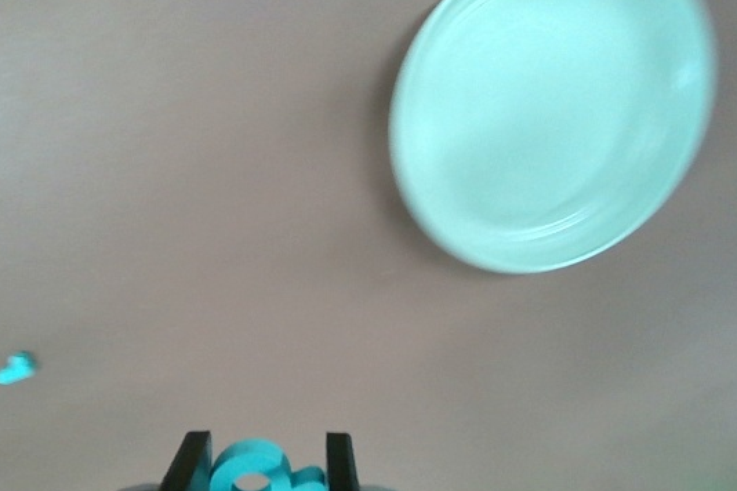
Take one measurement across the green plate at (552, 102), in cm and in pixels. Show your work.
Actual span ≈ 20.0 cm
Edges: (392, 104), (711, 104)
Apparent span = 711 - 392 = 319 px
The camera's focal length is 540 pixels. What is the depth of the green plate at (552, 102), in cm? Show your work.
Depth = focal length × actual span / apparent span = 540 × 20.0 / 319 = 33.9 cm
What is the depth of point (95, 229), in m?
0.344
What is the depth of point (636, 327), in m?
0.411
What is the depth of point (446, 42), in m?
0.317
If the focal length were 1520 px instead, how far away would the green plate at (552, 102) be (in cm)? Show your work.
Depth = focal length × actual span / apparent span = 1520 × 20.0 / 319 = 95.3 cm
